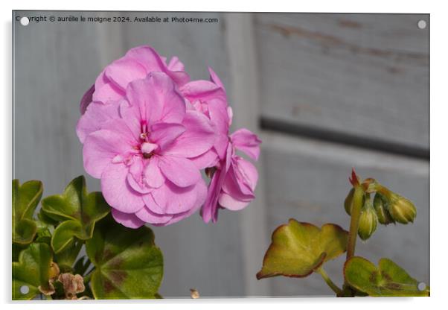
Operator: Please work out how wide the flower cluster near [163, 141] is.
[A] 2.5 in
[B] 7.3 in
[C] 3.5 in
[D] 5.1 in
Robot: A
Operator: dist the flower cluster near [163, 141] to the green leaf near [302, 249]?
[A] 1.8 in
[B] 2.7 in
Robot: B
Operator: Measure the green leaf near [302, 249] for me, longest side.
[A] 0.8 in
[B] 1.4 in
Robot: B
